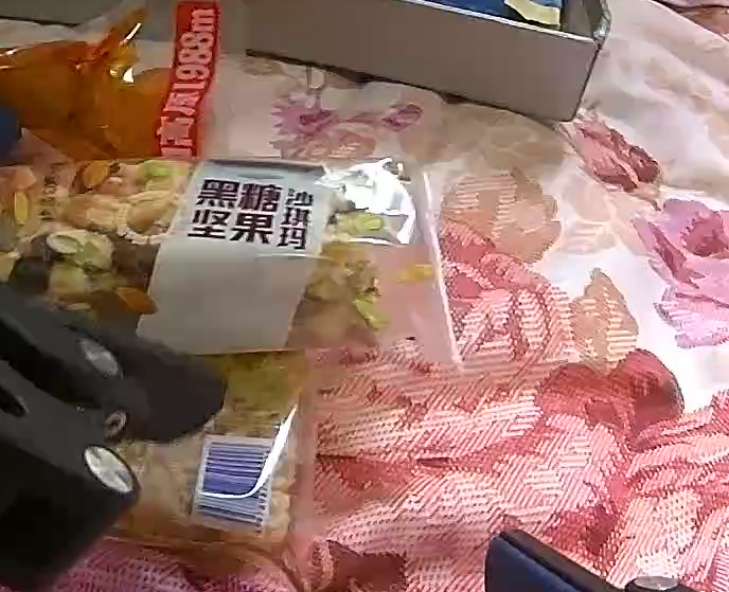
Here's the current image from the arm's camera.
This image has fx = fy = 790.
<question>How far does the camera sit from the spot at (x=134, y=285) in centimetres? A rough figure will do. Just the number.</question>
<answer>17</answer>
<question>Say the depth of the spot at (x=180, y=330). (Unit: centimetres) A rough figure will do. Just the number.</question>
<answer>18</answer>
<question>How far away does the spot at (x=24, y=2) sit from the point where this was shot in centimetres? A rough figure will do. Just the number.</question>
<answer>29</answer>
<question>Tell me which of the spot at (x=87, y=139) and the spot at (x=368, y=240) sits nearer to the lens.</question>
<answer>spot at (x=368, y=240)</answer>
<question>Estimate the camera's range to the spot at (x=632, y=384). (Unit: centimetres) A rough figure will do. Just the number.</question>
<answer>23</answer>
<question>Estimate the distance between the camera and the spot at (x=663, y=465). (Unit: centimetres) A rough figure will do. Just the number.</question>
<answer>21</answer>
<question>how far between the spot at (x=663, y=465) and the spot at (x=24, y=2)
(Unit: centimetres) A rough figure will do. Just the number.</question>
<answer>29</answer>
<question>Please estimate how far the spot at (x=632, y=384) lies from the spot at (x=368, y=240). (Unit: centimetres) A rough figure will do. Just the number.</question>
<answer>10</answer>
